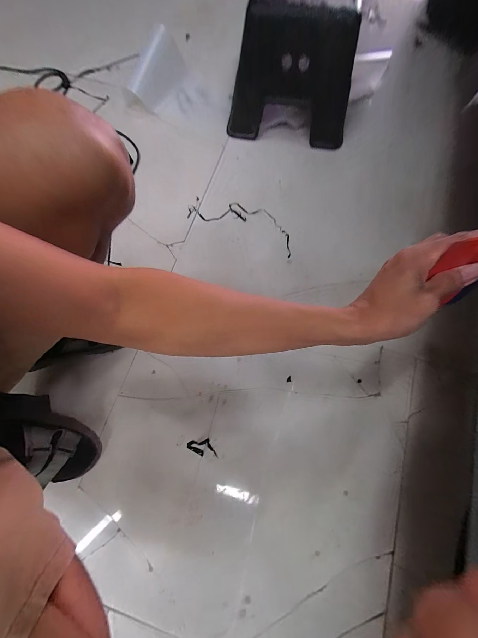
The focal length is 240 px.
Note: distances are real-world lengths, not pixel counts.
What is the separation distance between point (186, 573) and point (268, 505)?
185mm

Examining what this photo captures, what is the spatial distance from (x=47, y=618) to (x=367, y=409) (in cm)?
53.9

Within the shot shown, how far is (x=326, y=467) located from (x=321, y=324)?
0.403 meters

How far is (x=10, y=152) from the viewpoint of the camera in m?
0.177

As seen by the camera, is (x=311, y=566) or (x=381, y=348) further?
(x=381, y=348)

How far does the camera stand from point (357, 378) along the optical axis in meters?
0.532

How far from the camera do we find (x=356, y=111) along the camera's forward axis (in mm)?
717

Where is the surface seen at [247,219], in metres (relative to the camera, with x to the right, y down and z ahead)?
(0.023, -0.264, 0.645)

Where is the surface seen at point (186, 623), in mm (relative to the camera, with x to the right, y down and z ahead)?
(-90, 526, 419)

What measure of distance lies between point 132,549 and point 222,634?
0.205 metres

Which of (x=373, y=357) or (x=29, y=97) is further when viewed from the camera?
(x=373, y=357)

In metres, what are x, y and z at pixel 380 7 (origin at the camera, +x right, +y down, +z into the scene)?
(0.534, -1.176, 0.916)

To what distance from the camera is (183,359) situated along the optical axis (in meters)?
0.541

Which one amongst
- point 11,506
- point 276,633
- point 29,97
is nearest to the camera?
point 29,97

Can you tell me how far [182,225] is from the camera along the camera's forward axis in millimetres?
619

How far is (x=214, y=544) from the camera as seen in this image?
45.3 centimetres

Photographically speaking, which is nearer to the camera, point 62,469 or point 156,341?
point 156,341

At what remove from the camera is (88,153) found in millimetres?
186

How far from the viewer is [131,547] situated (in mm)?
449

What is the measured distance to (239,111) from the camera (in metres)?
0.805

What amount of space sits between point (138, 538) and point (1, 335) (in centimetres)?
44.4

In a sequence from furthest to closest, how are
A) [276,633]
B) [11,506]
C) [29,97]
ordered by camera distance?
[276,633] > [11,506] > [29,97]

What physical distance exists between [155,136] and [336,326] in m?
0.794
